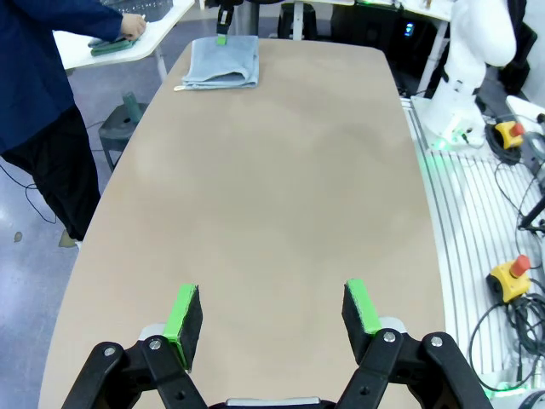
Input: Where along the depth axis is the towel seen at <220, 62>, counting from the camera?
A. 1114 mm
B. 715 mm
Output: B
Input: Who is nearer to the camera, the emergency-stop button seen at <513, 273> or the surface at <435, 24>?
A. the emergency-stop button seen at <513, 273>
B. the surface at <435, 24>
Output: A
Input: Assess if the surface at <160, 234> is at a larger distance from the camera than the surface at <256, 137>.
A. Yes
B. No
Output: B
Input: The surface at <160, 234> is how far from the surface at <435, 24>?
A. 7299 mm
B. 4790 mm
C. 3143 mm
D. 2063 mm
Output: D
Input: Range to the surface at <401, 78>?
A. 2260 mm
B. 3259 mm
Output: A
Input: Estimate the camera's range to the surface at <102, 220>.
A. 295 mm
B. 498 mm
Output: B
